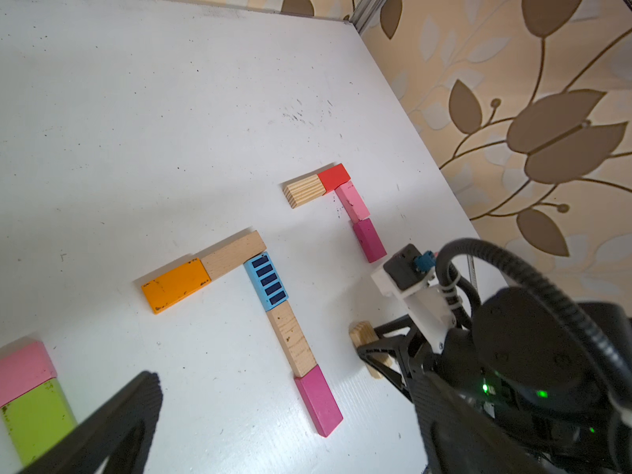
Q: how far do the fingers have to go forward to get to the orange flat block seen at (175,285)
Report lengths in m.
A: Estimated 0.145 meters.
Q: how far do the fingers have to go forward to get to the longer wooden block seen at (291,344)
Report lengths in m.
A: Estimated 0.145 meters.
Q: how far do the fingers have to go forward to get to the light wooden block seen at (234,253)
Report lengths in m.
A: Estimated 0.192 meters.
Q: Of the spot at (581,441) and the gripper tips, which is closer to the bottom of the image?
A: The spot at (581,441) is closer to the bottom edge than the gripper tips.
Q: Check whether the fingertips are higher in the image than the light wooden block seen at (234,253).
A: No.
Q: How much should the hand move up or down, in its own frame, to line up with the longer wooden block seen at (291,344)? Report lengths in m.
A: Move the gripper 0.141 meters down.
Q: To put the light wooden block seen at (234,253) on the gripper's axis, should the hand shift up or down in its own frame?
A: It's down in the gripper's frame.
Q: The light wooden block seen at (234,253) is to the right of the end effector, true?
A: No
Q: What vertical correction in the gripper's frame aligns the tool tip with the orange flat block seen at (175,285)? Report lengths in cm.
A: You'd move 6.7 centimeters down.
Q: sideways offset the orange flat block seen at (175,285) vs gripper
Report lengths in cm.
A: About 11.1 centimeters to the left.
